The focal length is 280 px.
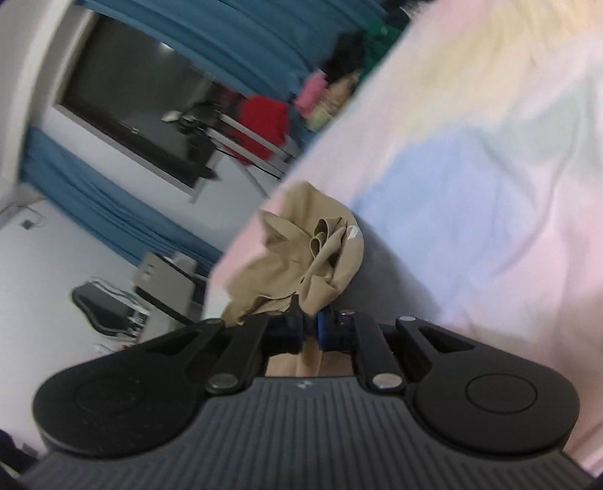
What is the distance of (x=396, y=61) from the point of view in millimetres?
455

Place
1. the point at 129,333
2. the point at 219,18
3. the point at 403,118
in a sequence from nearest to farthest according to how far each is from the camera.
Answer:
the point at 403,118 < the point at 219,18 < the point at 129,333

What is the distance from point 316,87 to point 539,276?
131.9 centimetres

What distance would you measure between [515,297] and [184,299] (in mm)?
1525

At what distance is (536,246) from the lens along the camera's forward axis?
13.6 centimetres

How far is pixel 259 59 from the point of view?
1262mm

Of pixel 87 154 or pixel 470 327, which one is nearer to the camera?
pixel 470 327

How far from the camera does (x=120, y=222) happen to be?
169.9cm

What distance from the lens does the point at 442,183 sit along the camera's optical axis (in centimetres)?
23.7

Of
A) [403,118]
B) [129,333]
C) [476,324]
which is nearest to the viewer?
[476,324]

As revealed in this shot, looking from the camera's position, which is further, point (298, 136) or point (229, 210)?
point (229, 210)

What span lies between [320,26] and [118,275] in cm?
210.6

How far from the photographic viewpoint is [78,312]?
1242 mm

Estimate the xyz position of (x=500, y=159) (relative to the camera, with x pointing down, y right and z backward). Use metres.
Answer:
(-0.064, 0.164, -0.188)

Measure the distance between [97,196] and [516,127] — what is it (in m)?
2.206

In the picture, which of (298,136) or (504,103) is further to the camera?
(298,136)

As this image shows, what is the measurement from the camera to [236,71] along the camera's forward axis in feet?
4.206

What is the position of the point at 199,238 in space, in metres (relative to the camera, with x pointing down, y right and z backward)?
(0.022, -0.776, -1.913)

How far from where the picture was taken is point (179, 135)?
1.625m

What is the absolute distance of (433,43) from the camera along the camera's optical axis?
1.193 feet

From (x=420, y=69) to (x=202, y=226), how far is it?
1785 millimetres

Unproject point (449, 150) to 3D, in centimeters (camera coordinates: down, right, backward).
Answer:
(-8.6, 14.4, -24.6)

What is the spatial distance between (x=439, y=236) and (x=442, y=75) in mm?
261
